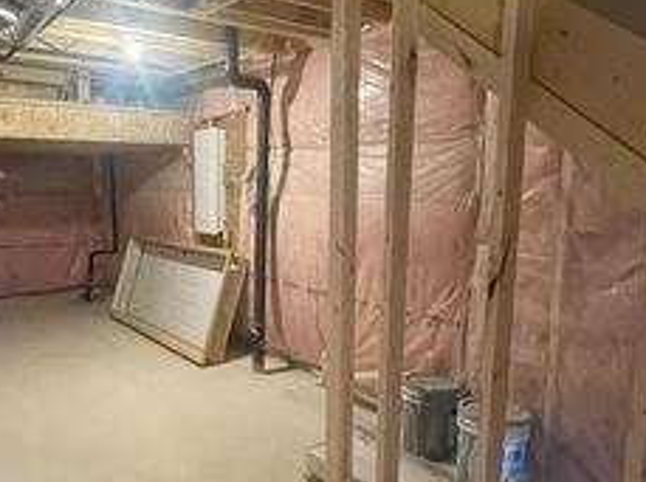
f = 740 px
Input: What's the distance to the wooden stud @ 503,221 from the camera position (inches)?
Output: 82.2 inches.
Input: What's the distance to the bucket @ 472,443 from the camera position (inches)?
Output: 110.7 inches.
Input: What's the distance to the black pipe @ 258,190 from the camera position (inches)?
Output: 178.2 inches.
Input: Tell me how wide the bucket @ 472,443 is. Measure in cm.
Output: 31.3 centimetres.
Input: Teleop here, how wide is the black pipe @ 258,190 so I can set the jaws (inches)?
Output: 2.6 inches.
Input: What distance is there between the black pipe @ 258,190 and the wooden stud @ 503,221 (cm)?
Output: 255.6 centimetres.
